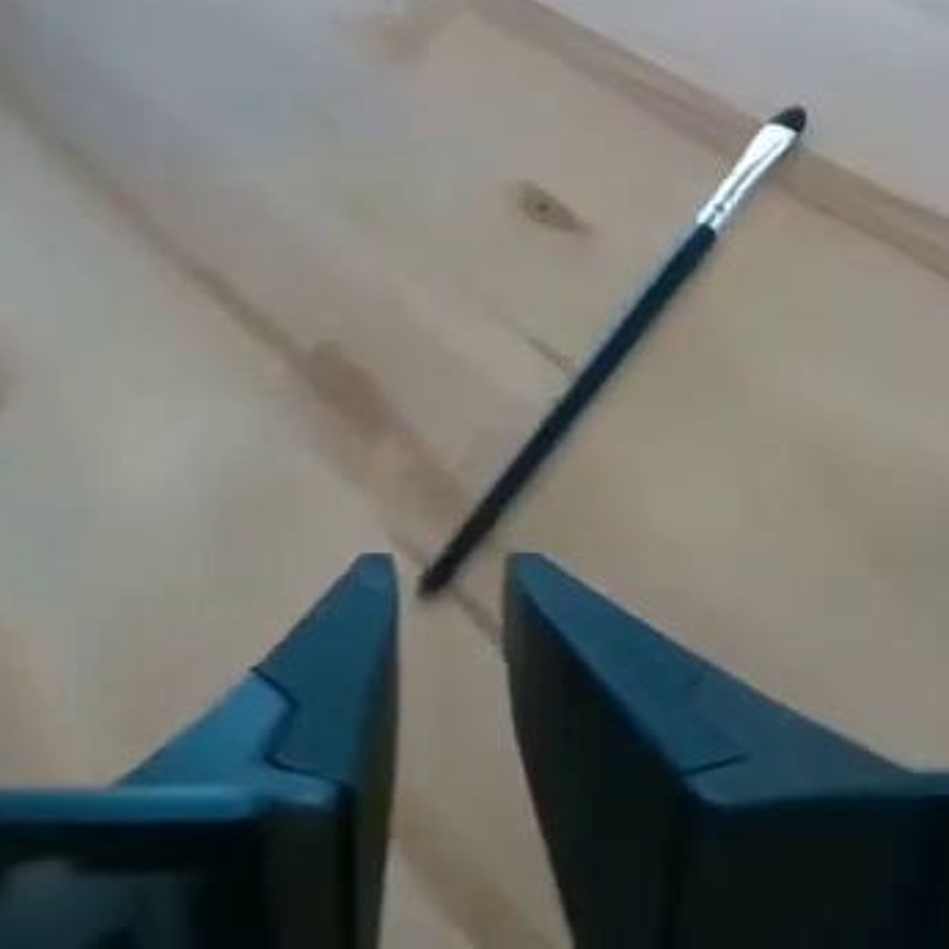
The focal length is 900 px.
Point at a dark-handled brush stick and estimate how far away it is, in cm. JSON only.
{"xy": [779, 133], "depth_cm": 21.5}
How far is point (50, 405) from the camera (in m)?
0.26
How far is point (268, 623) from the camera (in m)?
0.21
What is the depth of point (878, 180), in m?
0.20
